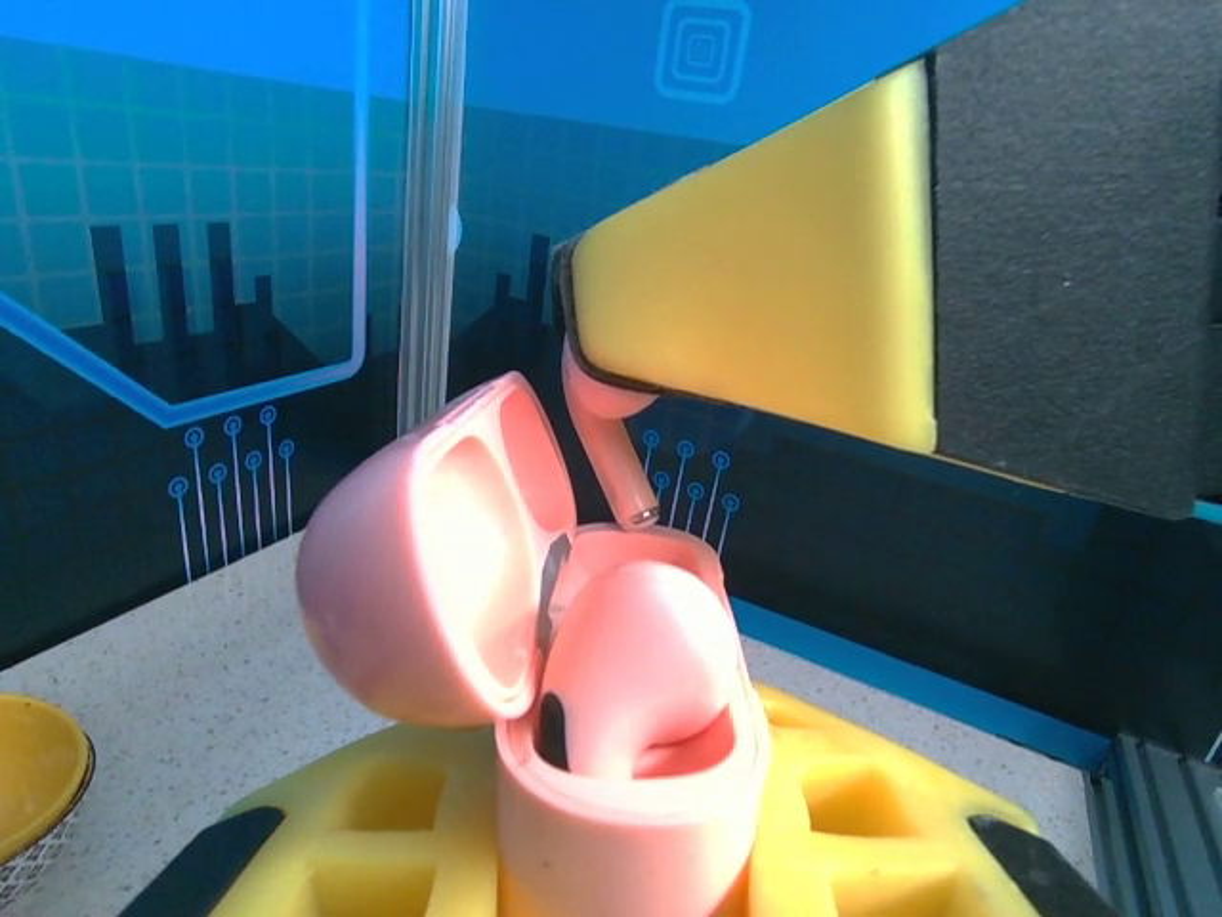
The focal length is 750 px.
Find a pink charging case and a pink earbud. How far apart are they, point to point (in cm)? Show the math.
Pink charging case: pixel (422, 554), depth ≈ 5.0 cm
Pink earbud: pixel (642, 660), depth ≈ 5.4 cm
Gap across the image ≈ 1.7 cm
Depth gap = 5.4 - 5.0 = 0.4 cm
Total distance = sqrt(gap across the image^2 + depth gap^2) = sqrt(1.7^2 + 0.4^2) = 1.7 cm
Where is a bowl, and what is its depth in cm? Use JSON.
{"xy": [44, 746], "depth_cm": 39.4}
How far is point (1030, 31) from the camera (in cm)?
6.3
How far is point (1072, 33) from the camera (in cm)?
6.3
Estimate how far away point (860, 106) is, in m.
0.064
